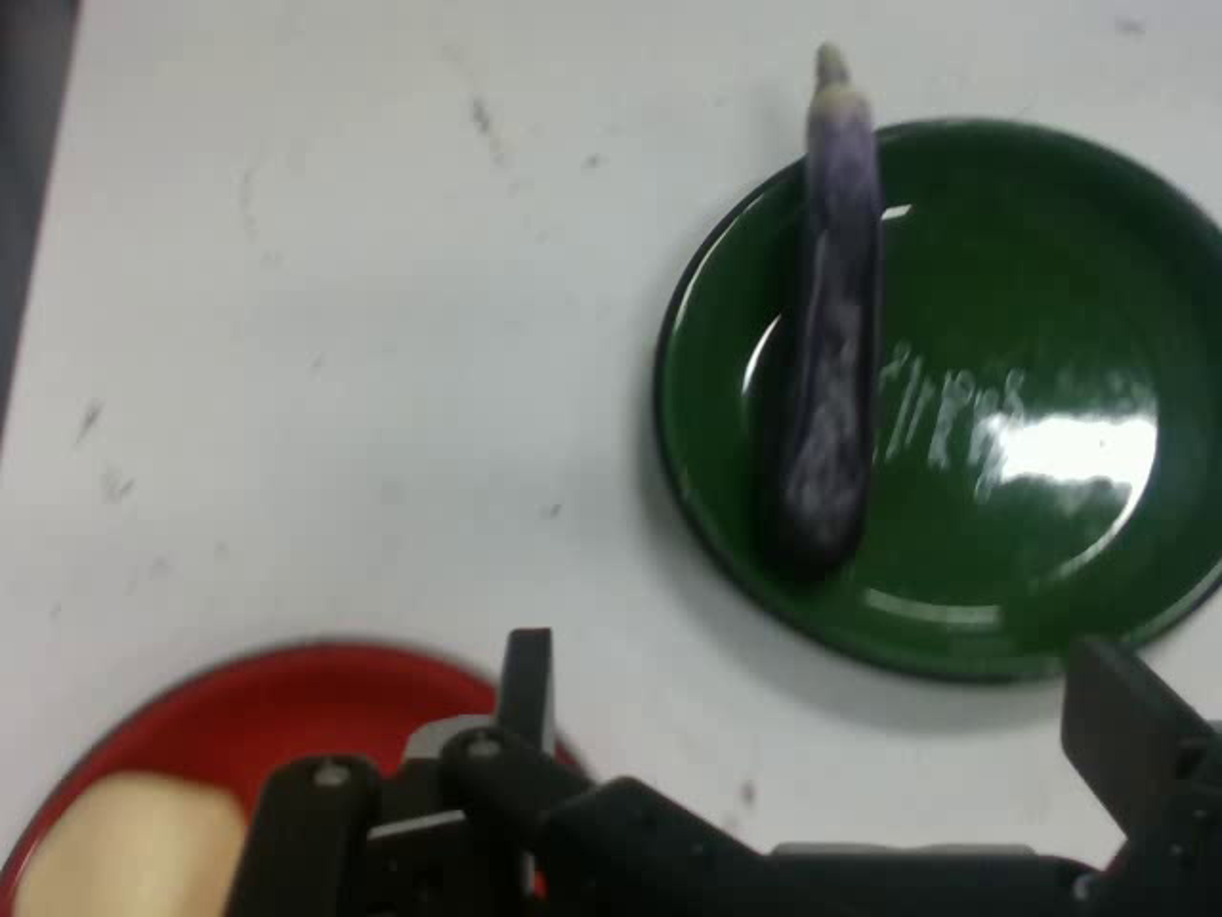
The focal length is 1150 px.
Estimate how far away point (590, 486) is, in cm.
46.2
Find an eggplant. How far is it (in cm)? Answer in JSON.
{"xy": [816, 482], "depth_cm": 40.1}
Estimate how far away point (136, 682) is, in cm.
46.2
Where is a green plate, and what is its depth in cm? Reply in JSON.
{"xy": [1045, 501], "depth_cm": 42.8}
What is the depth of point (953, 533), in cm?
42.9
